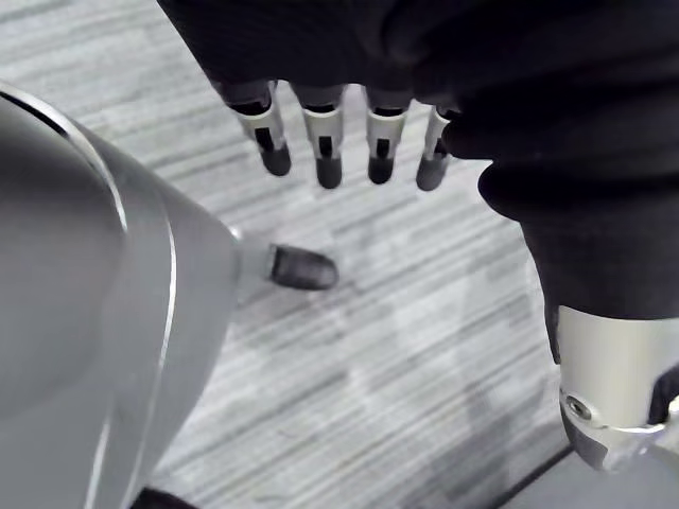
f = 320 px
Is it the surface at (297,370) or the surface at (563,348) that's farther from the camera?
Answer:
surface at (297,370)
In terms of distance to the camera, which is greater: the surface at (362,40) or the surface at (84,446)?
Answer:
surface at (84,446)
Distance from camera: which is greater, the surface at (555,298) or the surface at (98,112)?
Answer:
surface at (98,112)
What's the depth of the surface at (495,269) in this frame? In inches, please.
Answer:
25.5
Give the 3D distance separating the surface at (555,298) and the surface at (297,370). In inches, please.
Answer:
20.8
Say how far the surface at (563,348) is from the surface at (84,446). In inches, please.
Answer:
5.8
